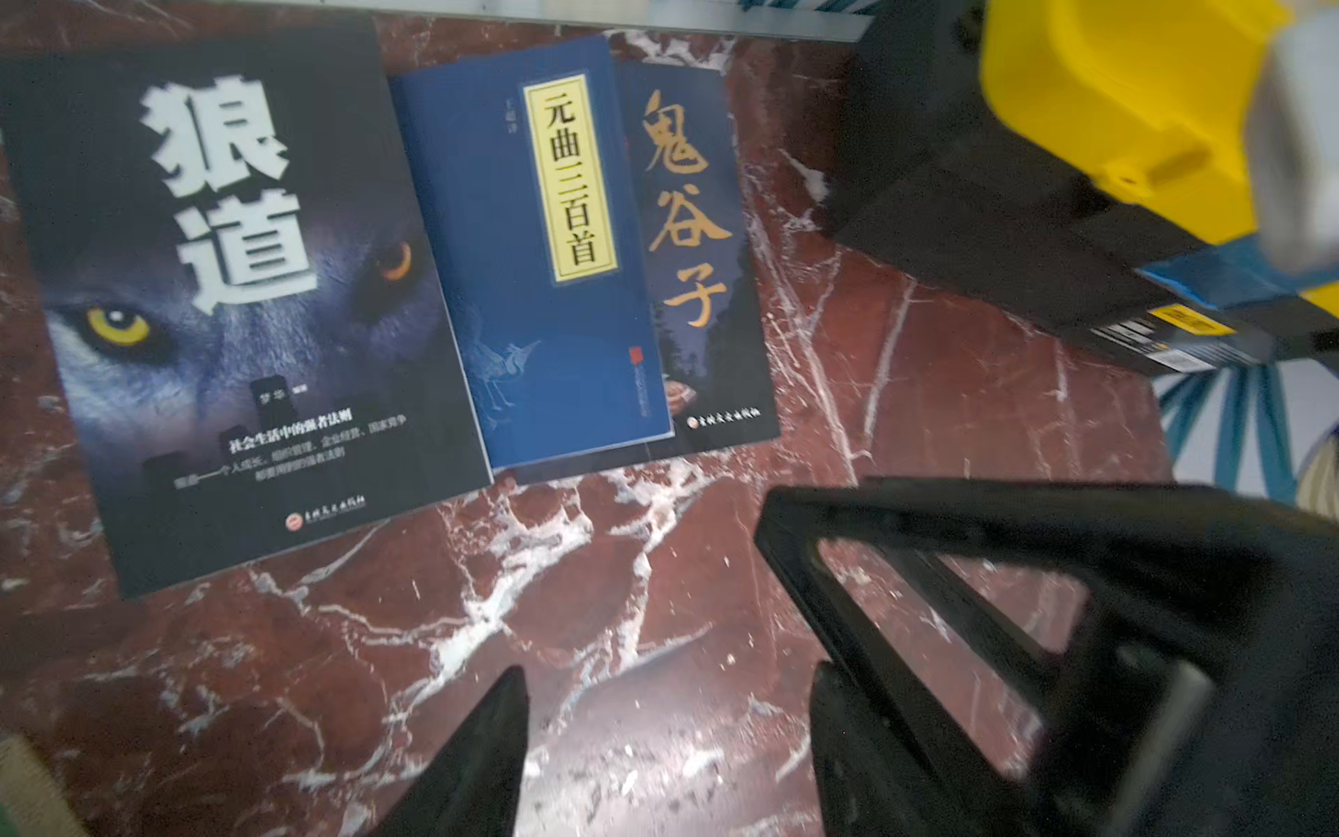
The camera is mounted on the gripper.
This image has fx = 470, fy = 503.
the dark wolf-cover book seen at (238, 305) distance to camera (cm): 20
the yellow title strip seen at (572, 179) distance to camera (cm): 22
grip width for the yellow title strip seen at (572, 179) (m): 0.03
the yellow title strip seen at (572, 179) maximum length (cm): 9
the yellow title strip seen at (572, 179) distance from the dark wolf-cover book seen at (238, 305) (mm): 152
